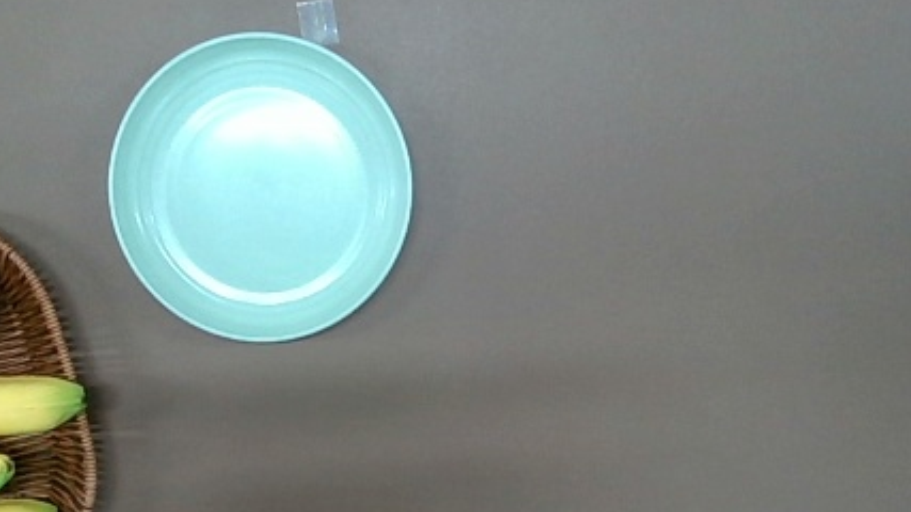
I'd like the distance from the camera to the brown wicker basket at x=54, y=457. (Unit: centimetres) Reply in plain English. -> Seen from the camera, the brown wicker basket at x=54, y=457 lies at a depth of 57.9 cm.
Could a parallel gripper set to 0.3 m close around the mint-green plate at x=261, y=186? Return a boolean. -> True
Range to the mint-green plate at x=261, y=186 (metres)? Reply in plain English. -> The mint-green plate at x=261, y=186 is at a depth of 0.550 m.
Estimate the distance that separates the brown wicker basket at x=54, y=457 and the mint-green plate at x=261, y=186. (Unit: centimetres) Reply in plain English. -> The mint-green plate at x=261, y=186 lies at a distance from the brown wicker basket at x=54, y=457 of about 23.9 cm.
